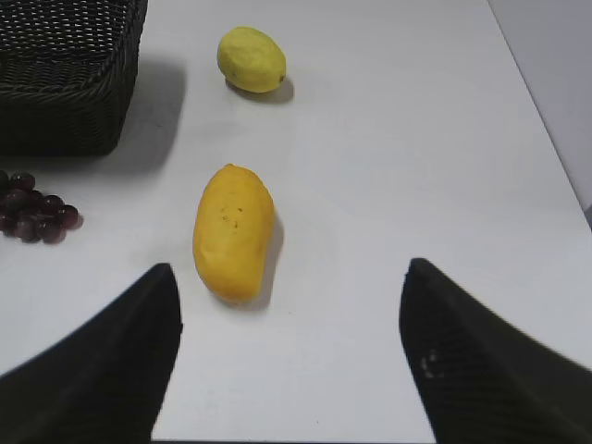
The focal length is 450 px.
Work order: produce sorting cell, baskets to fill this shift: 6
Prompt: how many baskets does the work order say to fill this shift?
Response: 6 baskets

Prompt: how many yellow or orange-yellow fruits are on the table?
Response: There are two.

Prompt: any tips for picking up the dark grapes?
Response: Grip them lightly so they don't get crushed or come off the bunch.

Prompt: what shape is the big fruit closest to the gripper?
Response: Elongated oval

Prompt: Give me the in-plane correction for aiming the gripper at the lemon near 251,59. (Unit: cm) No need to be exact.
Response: Left 4 cm; up 2 cm

